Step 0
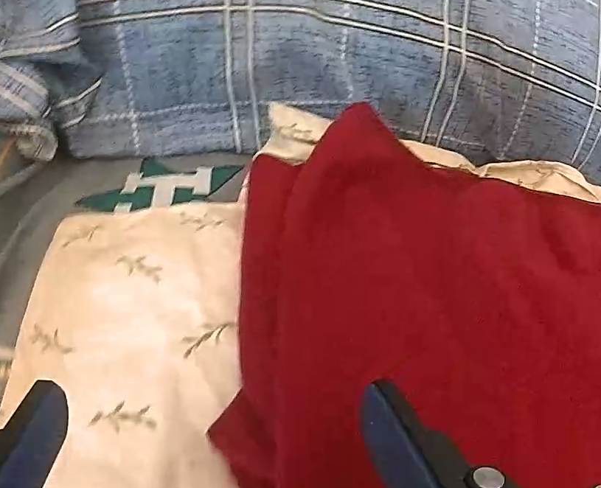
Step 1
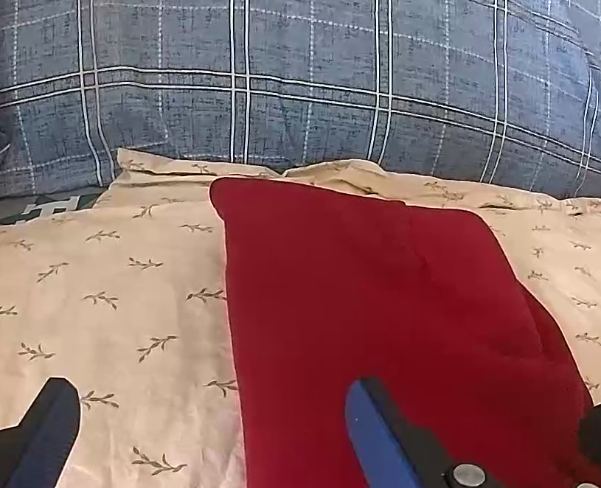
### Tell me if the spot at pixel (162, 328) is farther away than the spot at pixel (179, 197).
no

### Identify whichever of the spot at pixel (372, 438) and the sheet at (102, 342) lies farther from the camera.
the sheet at (102, 342)

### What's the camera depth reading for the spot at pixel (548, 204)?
about 0.52m

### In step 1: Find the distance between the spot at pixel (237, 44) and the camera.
about 0.41m

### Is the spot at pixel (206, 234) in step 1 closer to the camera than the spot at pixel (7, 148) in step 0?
no

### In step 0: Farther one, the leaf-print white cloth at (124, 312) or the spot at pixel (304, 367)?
the leaf-print white cloth at (124, 312)

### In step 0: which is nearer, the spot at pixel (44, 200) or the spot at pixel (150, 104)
the spot at pixel (44, 200)

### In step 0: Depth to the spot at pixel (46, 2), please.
about 0.22m

